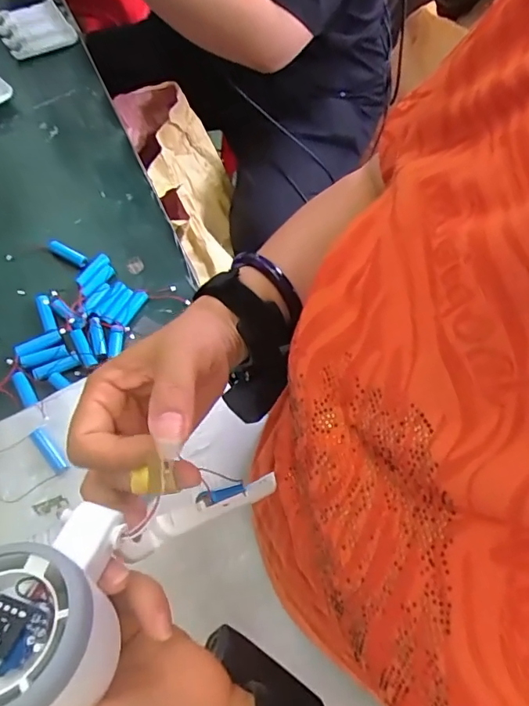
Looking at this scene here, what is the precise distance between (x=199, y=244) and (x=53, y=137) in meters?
0.25

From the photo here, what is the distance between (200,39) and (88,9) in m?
0.90

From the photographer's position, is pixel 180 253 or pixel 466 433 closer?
pixel 466 433

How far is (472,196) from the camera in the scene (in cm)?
19.8

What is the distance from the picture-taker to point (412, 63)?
3.815ft

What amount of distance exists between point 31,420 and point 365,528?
38.4 cm

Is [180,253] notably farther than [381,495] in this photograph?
Yes

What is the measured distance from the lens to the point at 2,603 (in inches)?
6.77

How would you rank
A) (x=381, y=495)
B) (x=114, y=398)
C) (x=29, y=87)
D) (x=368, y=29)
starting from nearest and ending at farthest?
(x=381, y=495) < (x=114, y=398) < (x=29, y=87) < (x=368, y=29)

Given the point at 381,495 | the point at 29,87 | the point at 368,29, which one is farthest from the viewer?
the point at 368,29

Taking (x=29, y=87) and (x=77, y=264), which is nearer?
(x=77, y=264)

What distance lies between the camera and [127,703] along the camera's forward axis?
0.19m

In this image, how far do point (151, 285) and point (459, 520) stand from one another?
0.47 m

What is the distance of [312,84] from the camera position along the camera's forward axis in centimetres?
84.0

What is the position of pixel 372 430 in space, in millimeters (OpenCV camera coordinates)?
(49, 35, 222)

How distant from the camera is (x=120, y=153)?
646 mm

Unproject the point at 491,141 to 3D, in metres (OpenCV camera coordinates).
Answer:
(0.094, -0.087, 0.201)

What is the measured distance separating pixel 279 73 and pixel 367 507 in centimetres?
73.6

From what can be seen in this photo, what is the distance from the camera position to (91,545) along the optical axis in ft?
0.66

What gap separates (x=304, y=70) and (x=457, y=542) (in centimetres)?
80.9

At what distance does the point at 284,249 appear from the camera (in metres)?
0.35

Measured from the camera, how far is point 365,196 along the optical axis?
34.0 cm

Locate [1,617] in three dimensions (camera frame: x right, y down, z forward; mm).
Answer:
(-91, 92, 169)
